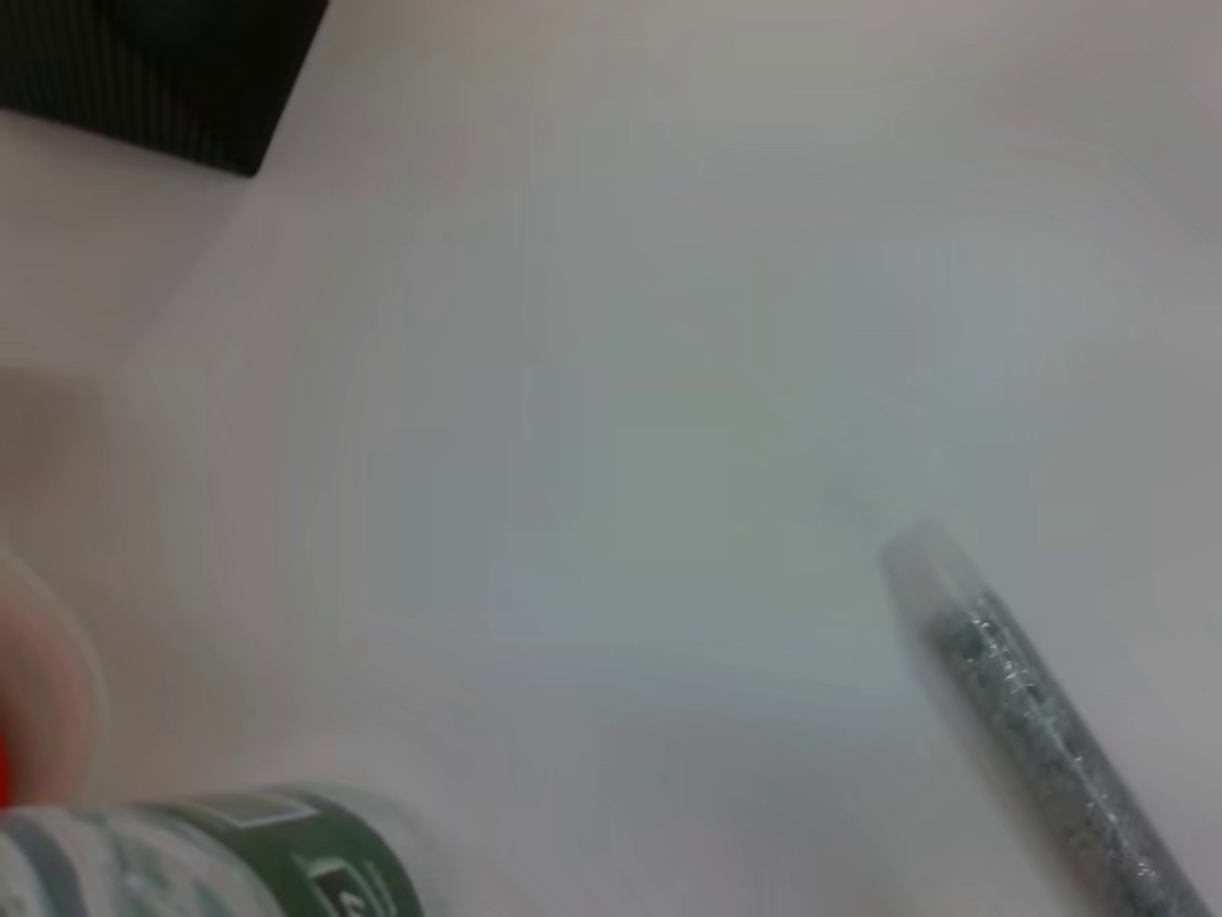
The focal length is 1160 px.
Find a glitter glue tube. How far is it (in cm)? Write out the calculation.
Pixel: (969, 629)
Endpoints: (1009, 756), (1075, 710)
Size in pixels = √((1075 − 1009)² + (756 − 710)²) = 80 px
Real size ≈ 1.4 cm
Distance from the camera = focal length × real size / size in pixels = 1160 × 1.4 / 80 = 20.3 cm
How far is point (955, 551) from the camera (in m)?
0.220
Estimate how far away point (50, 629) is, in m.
0.237
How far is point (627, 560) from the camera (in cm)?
22.8
